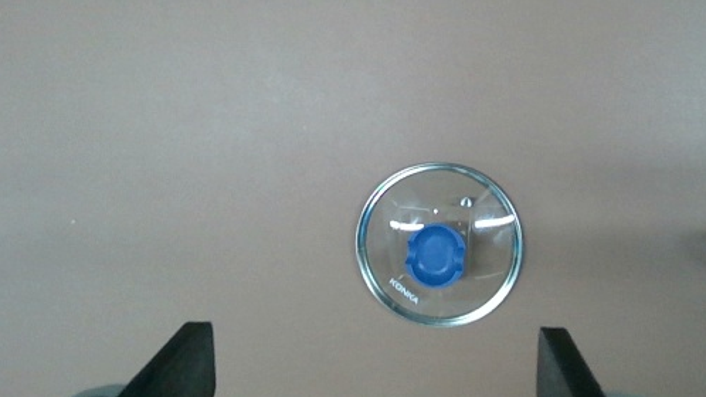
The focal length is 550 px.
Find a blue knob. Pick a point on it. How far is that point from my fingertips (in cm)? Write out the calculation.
Where the fingertips would meet: at (376, 358), depth ≈ 16.4 cm
Blue knob: at (437, 250), depth ≈ 52.2 cm
Forward = object depth - fingertip depth = 52.2 - 16.4 = 35.8 cm
Right of the fingertips ≈ 3.5 cm
Down from the fingertips ≈ 3.2 cm
Straight-line distance = sqrt(forward^2 + right^2 + down^2) = sqrt(35.8^2 + 3.5^2 + 3.2^2) = 36.1 cm
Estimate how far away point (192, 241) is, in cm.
60.1
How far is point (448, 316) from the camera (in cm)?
57.7
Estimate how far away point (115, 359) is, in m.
0.613
